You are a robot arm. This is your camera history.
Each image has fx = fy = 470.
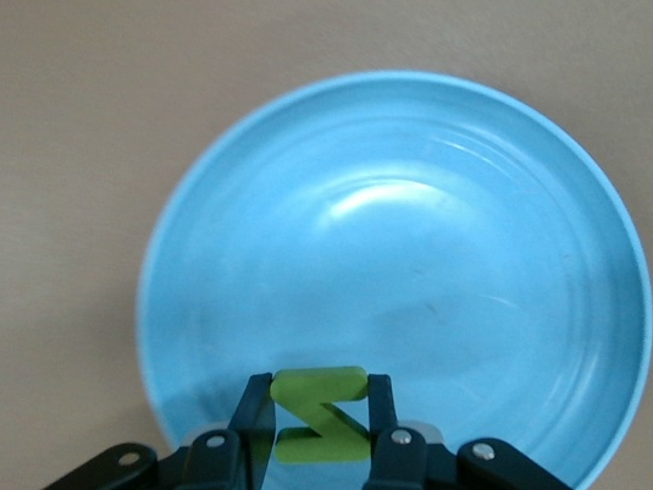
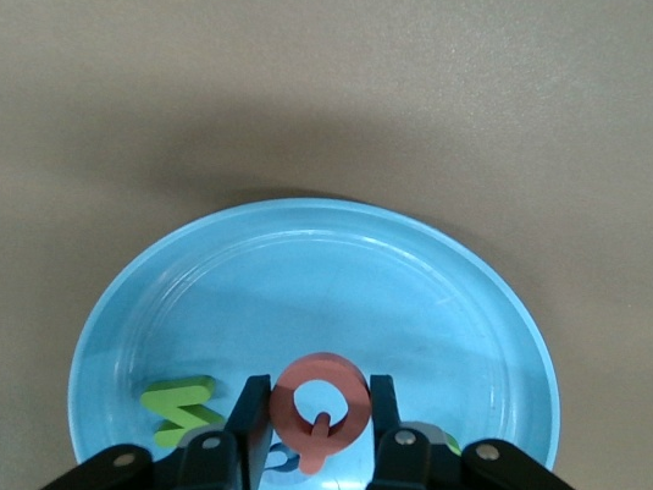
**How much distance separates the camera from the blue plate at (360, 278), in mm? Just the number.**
194

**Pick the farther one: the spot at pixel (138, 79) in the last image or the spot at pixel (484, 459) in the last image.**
spot at pixel (138, 79) in the last image

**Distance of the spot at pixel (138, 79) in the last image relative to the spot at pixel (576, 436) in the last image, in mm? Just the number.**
243

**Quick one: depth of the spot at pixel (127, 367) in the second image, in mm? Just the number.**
204

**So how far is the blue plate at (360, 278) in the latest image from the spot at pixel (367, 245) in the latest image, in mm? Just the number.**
16

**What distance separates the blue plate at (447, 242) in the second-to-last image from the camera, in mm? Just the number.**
196

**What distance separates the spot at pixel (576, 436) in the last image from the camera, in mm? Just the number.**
213

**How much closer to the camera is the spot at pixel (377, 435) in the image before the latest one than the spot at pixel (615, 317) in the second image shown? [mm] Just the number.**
73

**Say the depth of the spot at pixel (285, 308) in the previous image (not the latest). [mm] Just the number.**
204

